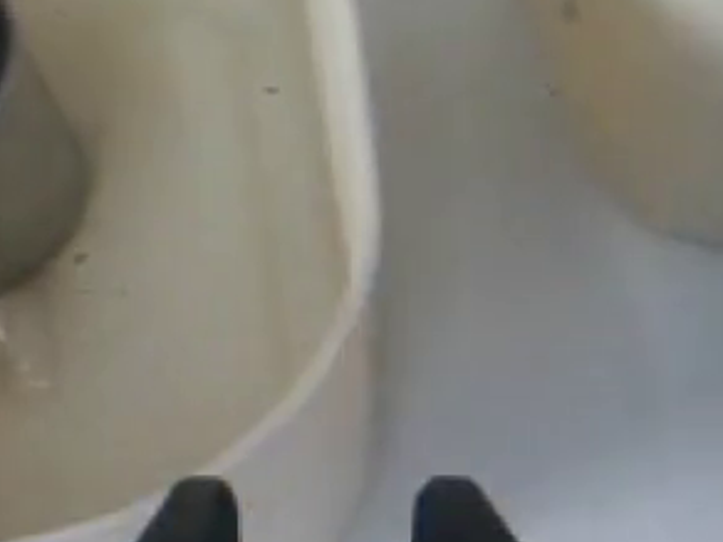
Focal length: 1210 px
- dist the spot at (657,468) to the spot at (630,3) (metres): 0.129
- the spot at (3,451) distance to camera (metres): 0.349
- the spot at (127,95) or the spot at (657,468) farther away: spot at (127,95)
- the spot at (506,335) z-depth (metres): 0.352
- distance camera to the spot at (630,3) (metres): 0.274
